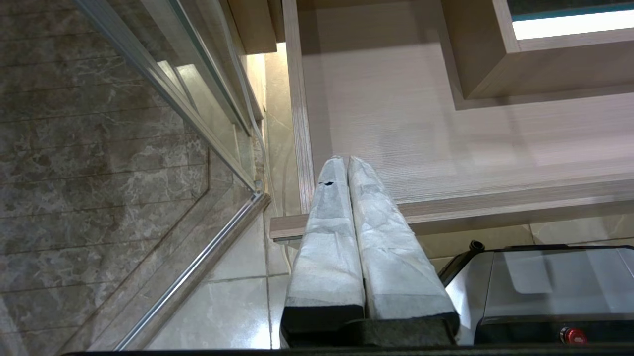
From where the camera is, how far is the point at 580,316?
42.0 centimetres

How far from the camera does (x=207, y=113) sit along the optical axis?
406 millimetres

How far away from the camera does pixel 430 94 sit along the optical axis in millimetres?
488

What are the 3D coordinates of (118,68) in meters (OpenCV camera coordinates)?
(-0.446, -0.267, 0.738)

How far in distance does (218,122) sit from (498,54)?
1.223 feet

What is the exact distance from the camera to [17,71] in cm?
74.4

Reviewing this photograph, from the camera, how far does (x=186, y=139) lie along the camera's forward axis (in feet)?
2.312

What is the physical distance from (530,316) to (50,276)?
0.816 meters

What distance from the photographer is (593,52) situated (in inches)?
15.79

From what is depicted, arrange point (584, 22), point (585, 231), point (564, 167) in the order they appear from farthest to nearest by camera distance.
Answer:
1. point (585, 231)
2. point (584, 22)
3. point (564, 167)

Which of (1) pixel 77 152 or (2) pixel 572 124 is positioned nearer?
(2) pixel 572 124

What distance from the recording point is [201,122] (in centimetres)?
37.3

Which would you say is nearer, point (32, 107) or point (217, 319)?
point (217, 319)

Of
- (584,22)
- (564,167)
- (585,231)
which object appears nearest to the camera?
(564,167)

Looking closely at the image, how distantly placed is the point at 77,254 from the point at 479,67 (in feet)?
2.534

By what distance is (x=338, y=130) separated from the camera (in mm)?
473

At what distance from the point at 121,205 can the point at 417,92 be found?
60.3 cm

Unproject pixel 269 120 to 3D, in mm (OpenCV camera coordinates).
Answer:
(-103, -149, 743)

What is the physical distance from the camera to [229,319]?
622 mm

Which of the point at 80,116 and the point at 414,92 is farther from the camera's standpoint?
the point at 80,116

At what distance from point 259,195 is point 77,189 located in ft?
1.240

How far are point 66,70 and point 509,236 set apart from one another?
103.4cm

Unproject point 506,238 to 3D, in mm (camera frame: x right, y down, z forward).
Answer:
(386, 107, 644)
